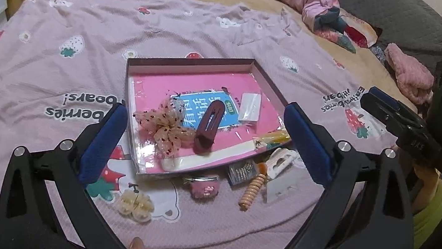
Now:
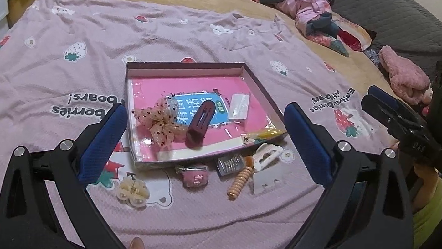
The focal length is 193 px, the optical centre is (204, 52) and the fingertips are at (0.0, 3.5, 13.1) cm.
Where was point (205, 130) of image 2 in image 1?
[214, 134]
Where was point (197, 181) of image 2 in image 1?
[208, 193]
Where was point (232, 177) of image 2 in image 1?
[245, 186]
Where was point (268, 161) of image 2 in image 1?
[282, 168]
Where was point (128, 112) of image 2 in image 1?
[129, 113]
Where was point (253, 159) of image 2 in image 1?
[266, 165]
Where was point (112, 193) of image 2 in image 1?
[113, 207]
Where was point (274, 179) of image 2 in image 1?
[288, 186]
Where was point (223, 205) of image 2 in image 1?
[235, 216]
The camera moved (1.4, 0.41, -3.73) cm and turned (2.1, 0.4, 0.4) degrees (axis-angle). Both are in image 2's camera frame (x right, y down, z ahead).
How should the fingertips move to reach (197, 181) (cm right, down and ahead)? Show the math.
In image 1: (208, 193)
Lens distortion: too large to triangulate
Depth ~ 23.3 cm
Right of the camera ~ -0.9 cm
Down from the camera ~ 18.5 cm
From the fingertips = (right, down, depth) - fingertips = (-0.9, 18.5, 23.3) - (0.0, 3.5, 13.1) = (-0.9, 15.0, 10.2) cm
Is that point where the fingertips would close? no
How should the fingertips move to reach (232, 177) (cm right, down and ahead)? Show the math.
In image 1: (245, 186)
Lens distortion: too large to triangulate
Depth ~ 26.9 cm
Right of the camera ~ 4.7 cm
Down from the camera ~ 20.6 cm
From the fingertips = (right, down, depth) - fingertips = (4.7, 20.6, 26.9) - (0.0, 3.5, 13.1) = (4.7, 17.1, 13.8) cm
Is that point where the fingertips would close? no
